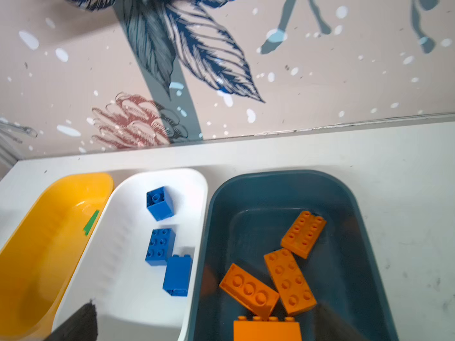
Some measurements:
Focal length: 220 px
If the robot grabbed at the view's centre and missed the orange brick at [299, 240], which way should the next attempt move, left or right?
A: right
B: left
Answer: A
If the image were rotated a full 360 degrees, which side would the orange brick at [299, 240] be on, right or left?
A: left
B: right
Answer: B
